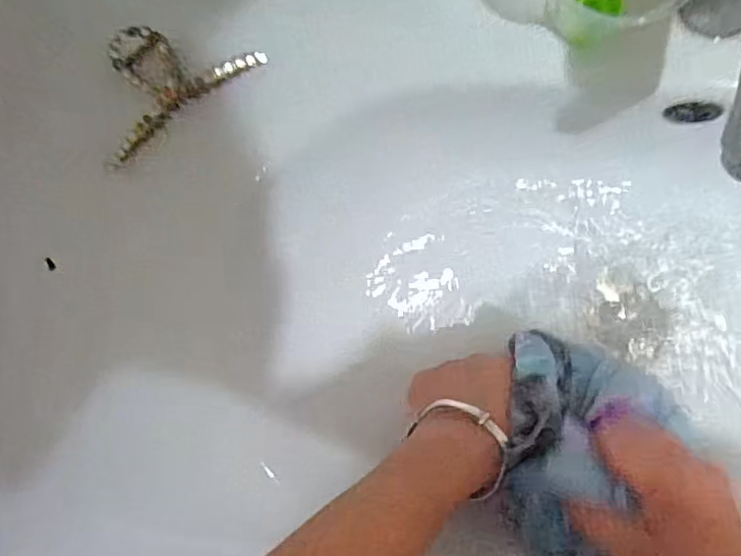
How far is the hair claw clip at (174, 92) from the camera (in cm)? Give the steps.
Opposite edges: (111, 165), (265, 54)
True size ≈ 11.0 cm
Apparent size = √((265 − 111)² + (165 − 54)²) = 190 px
Focal length ≈ 640 px
Distance from the camera = focal length × true size ÷ apparent size = 640 × 11.0 ÷ 190 = 37.1 cm
